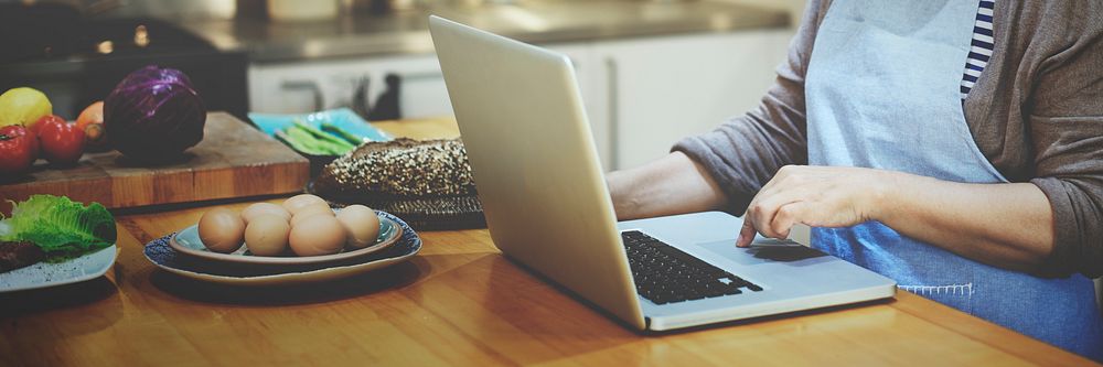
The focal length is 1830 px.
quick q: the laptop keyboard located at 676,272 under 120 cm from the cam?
No.
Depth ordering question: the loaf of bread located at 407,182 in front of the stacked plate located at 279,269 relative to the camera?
No.
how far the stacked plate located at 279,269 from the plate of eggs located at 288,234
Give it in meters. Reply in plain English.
The 3D distance between the stacked plate located at 279,269 and the plate of eggs located at 288,234 comes to 0.038 m.
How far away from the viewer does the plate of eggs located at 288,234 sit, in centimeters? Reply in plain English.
The distance between the lens and the plate of eggs located at 288,234 is 165.1 cm.
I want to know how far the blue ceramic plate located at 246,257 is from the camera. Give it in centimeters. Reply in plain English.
In this image, the depth of the blue ceramic plate located at 246,257 is roughly 161.8 cm.
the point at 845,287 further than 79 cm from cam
Yes.
